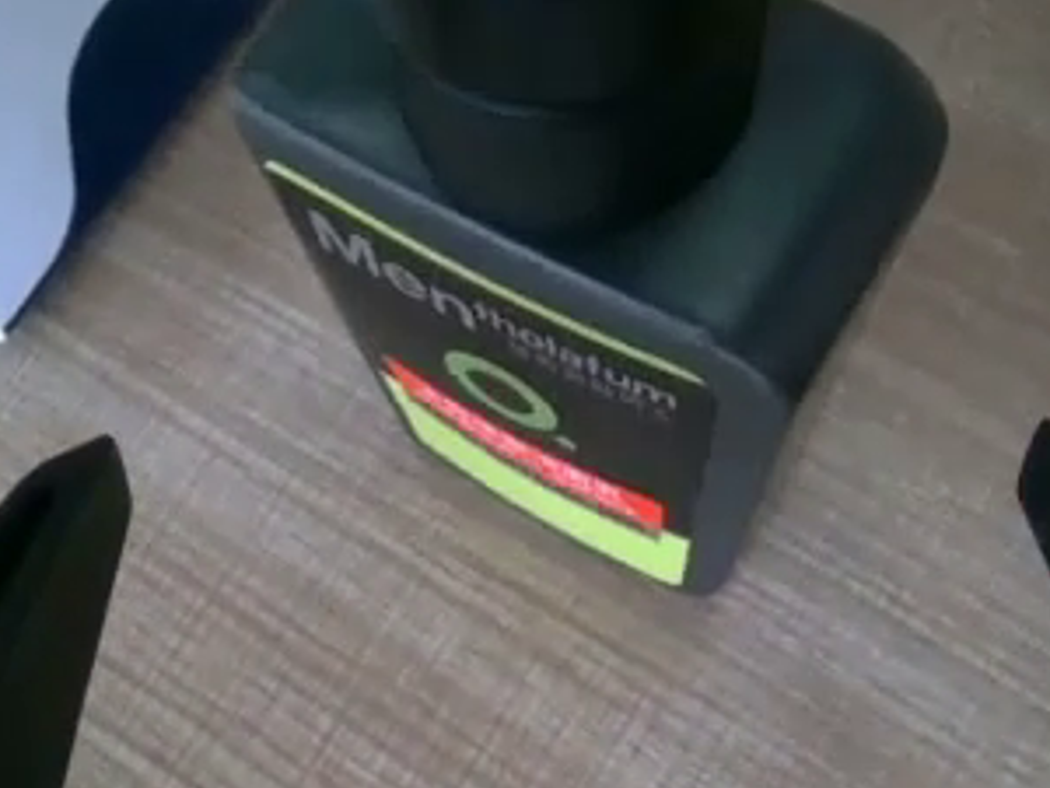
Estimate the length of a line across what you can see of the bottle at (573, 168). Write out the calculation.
True span: about 5.7 cm
Edge pixels: (278, 15), (850, 312)
Apparent span = sqrt((850 - 278)^2 + (312 - 15)^2) = 645 px
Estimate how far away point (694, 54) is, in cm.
8.1
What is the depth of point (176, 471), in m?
0.21
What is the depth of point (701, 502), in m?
0.13
